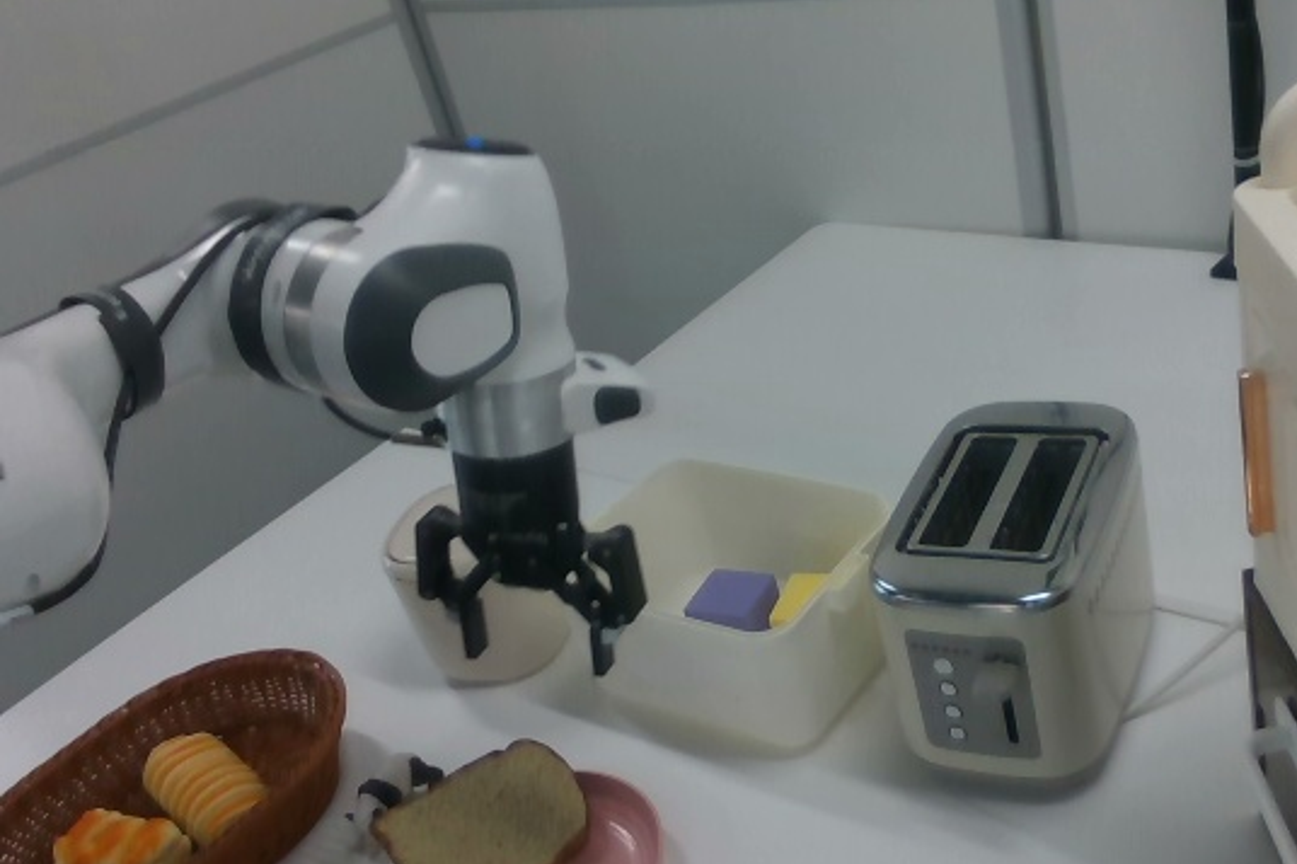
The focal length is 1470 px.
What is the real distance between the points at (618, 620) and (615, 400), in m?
0.142
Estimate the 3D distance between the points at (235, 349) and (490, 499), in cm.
17.0
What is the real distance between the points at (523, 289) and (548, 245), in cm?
2.9
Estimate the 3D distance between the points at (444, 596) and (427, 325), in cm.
26.9
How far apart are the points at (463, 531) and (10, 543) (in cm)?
36.8
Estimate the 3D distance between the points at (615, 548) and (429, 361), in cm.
19.6
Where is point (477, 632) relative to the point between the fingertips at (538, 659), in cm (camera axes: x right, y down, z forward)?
-4.1, -1.7, 0.5
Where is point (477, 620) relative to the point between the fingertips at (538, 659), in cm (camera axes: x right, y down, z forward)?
-4.1, -2.6, 0.3
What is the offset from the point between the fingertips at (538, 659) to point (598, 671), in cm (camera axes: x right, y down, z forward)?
4.3, 0.5, -2.4
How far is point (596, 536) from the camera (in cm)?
92.1
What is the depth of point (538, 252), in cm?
82.3
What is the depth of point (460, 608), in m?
0.963
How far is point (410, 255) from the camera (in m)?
0.753
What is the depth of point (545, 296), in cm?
83.6
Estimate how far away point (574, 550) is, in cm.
91.8
